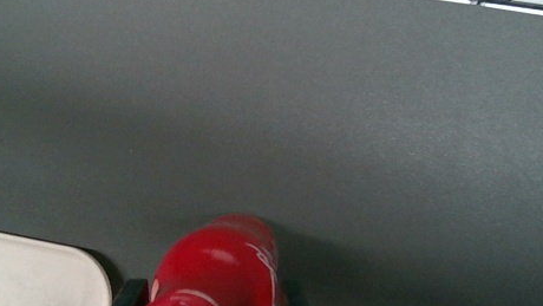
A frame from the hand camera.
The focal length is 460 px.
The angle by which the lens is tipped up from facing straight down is 3°.
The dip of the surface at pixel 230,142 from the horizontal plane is 0°.
